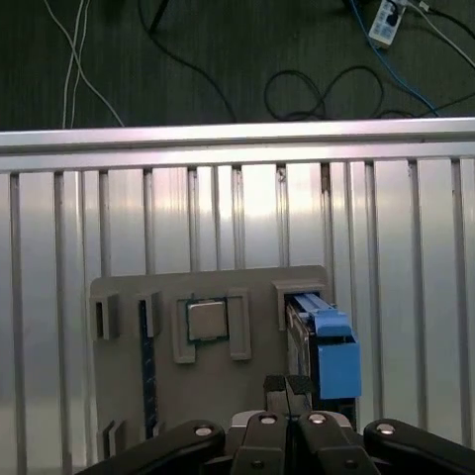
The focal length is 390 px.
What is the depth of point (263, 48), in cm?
120.4
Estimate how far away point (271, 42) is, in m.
1.204
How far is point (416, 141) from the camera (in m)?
0.362
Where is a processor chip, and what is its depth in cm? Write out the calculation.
Position in the image: (208, 320)
Opposite edges: (206, 300), (207, 340)
Apparent size = √((207 - 206)² + (340 - 300)²) = 40 px
True size ≈ 3.4 cm
Distance = focal length × true size / apparent size = 390 × 3.4 / 40 = 33.1 cm
